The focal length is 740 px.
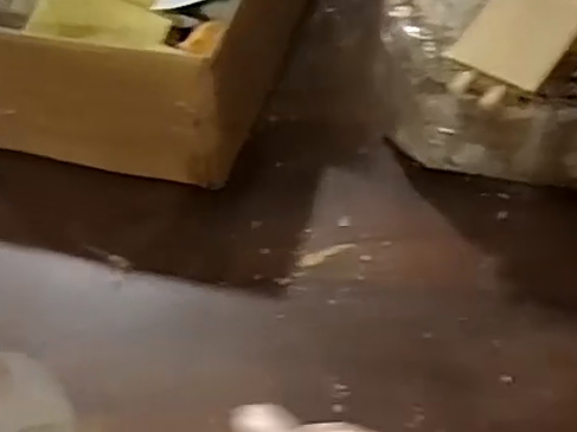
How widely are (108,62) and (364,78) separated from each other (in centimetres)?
21.7

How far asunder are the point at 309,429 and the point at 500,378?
154mm

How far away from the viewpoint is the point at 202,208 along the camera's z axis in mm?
521

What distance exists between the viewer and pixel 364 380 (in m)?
0.450

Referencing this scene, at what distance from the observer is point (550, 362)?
455 mm

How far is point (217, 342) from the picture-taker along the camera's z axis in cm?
46.3

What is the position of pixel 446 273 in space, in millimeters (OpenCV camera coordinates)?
(100, 38, 486)

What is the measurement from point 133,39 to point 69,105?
78 mm

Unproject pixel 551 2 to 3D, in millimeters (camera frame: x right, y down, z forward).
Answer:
(153, -124, 457)

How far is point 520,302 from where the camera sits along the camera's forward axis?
0.477m

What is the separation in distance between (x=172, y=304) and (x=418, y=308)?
157mm

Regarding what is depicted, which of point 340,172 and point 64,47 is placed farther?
point 340,172

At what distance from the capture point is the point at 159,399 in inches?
17.07

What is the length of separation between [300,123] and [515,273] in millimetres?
189

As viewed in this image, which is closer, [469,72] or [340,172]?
[469,72]

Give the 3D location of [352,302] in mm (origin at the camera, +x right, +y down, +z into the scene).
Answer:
(40, 56, 478)

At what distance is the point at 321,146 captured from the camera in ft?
1.798

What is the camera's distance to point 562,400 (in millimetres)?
443

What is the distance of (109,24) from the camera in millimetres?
516

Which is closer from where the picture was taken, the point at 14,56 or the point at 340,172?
the point at 14,56

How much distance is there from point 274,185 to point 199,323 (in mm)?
118
